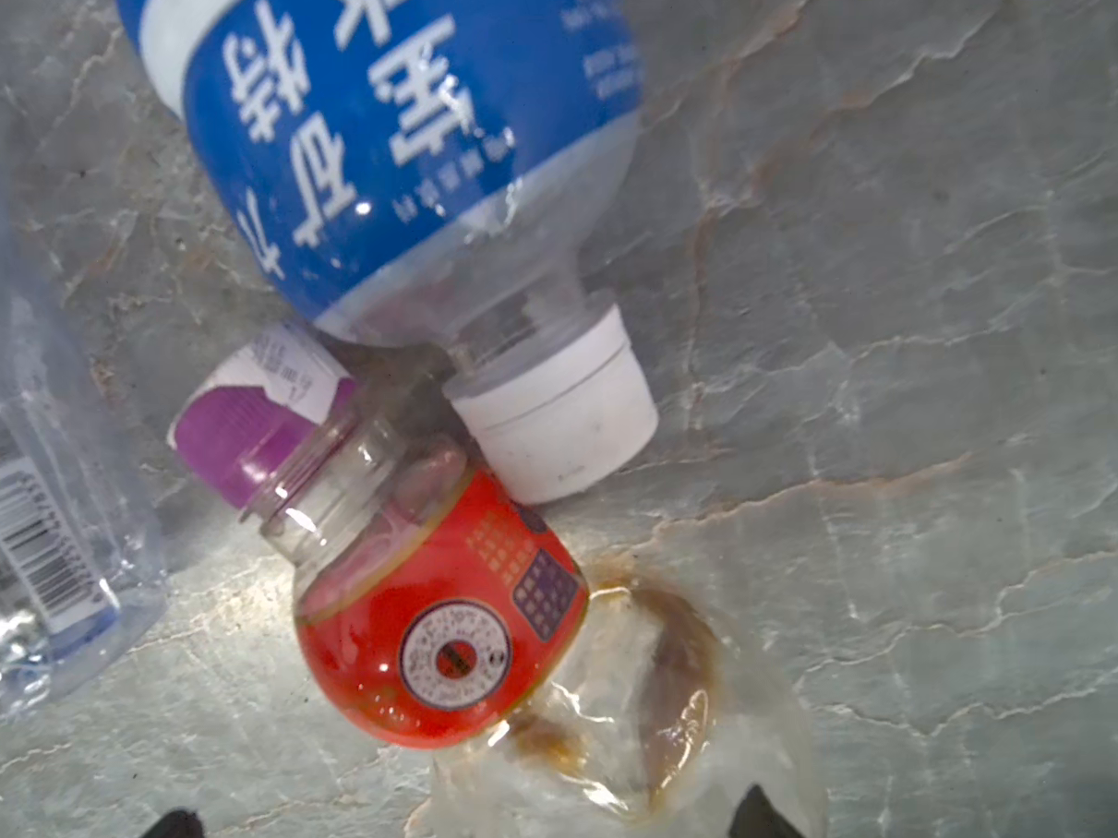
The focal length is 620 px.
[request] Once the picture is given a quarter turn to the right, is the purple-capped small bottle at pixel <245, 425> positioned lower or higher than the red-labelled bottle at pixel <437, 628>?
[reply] higher
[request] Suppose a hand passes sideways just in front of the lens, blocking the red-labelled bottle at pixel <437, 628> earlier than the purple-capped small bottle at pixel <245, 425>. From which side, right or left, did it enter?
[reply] right
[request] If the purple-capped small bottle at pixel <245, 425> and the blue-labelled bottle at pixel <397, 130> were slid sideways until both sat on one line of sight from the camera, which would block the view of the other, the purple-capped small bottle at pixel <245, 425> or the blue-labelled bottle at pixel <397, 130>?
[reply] the blue-labelled bottle
